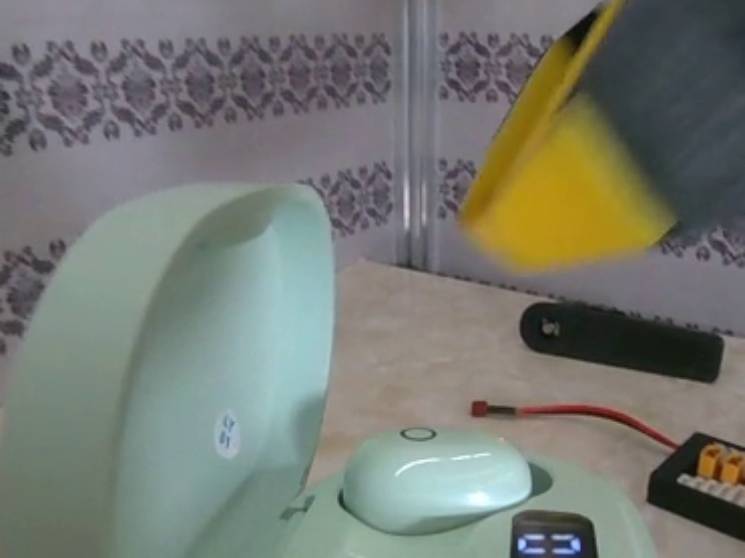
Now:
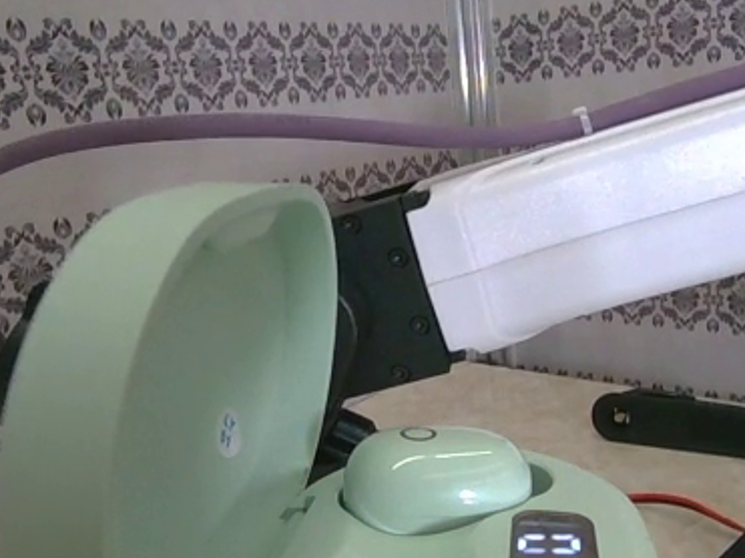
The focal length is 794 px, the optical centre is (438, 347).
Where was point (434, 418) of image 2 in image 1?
[353, 322]
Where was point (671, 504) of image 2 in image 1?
[602, 418]
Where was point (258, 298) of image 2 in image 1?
moved
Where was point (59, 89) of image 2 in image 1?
out of view
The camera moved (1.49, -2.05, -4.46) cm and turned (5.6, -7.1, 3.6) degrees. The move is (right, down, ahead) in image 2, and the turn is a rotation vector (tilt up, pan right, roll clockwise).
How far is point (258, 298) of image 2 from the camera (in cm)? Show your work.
In image 1: it moved, so can't triangulate
Estimated depth ≈ 8.7 cm
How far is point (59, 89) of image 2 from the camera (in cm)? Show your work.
In image 1: out of view, so can't triangulate
Estimated depth ≈ 55.4 cm
